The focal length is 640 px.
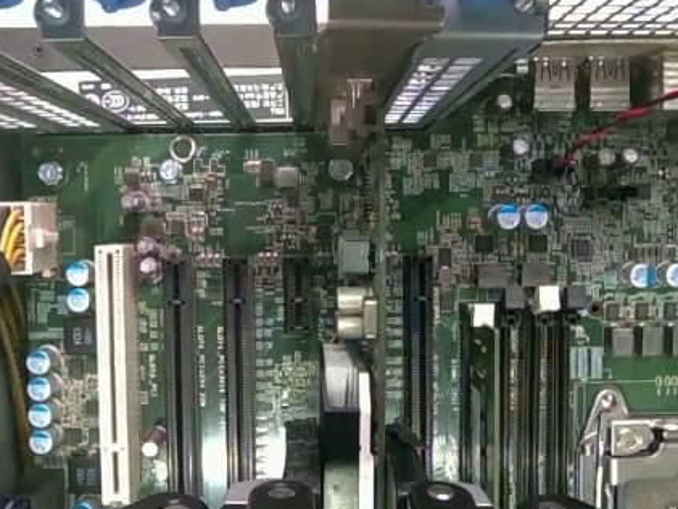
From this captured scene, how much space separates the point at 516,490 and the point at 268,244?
122mm

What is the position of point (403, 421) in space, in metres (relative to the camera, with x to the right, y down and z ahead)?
(0.022, 0.058, 0.221)

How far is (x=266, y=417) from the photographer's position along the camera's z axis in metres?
0.22

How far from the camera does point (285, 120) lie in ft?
0.67

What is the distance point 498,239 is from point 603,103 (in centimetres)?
5.5

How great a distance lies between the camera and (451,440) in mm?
223

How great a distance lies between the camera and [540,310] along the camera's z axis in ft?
0.68

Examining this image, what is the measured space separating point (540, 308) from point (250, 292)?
3.78 inches

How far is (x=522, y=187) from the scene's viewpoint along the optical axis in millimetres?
221

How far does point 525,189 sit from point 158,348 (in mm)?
139

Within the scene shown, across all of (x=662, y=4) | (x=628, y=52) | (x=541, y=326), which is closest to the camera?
(x=662, y=4)

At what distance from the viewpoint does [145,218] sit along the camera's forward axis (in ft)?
0.71

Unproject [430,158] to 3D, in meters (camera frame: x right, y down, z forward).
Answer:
(0.031, -0.033, 0.219)

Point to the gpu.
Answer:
[353,332]

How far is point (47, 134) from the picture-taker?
0.694ft

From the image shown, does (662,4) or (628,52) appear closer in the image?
(662,4)

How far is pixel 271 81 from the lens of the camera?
15.1cm

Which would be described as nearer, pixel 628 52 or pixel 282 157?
pixel 628 52
